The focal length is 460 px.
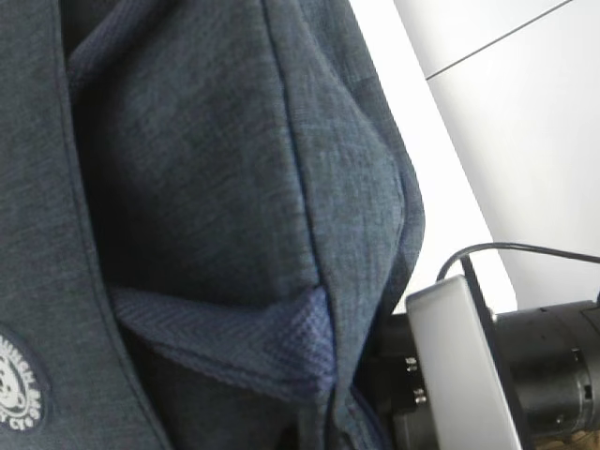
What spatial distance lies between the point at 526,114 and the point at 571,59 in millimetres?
87

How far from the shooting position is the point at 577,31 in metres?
0.59

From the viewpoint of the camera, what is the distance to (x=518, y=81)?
0.65m

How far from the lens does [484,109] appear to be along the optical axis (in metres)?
0.69

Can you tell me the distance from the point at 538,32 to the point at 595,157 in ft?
0.59

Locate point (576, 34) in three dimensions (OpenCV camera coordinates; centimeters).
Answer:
(35.2, -22.3, 59.2)

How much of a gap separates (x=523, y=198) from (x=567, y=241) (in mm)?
82

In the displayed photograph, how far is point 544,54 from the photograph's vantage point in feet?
2.04

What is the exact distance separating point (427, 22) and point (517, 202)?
308 mm

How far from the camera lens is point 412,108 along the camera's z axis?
69.3 centimetres

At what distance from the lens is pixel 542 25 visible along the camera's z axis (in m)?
0.62

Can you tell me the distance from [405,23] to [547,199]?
0.35 metres

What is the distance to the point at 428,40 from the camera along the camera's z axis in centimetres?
73.0

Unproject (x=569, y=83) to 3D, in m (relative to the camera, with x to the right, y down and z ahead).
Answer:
(0.355, -0.165, 0.612)

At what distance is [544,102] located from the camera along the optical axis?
63.8 cm

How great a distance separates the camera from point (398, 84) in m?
0.69

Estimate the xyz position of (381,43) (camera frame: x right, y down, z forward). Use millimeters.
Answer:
(122, -248, 692)

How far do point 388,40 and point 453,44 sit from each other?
0.318ft
